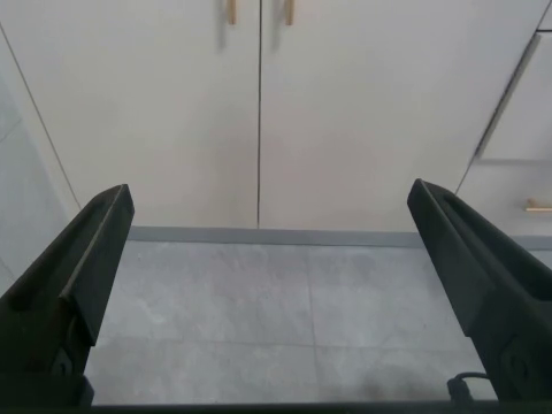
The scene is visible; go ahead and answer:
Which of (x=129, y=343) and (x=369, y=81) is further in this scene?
(x=129, y=343)

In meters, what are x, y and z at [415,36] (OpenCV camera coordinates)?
(0.209, -0.258, 0.577)

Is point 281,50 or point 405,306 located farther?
point 405,306

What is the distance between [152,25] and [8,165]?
1.161ft

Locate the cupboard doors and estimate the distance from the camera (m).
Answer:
[252,104], 0.648 m

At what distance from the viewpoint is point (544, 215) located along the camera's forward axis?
0.871 m

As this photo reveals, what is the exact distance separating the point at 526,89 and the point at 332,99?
31.8 centimetres

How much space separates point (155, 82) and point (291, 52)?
0.755ft

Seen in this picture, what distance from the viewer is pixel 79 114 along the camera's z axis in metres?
0.649

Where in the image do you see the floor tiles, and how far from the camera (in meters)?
(246, 311), 0.845 meters

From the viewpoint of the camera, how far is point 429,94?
25.46 inches

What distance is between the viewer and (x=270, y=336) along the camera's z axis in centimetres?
79.8

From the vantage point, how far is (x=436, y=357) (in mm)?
784

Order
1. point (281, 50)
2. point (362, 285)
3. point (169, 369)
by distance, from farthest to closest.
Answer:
1. point (362, 285)
2. point (169, 369)
3. point (281, 50)

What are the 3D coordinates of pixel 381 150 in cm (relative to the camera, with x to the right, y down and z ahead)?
(19.8, -10.8, 72.6)

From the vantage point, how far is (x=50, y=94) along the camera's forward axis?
2.033ft

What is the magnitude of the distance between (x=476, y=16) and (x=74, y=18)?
0.596m

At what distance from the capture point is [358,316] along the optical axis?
2.769 ft

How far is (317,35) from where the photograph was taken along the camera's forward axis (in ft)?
1.867
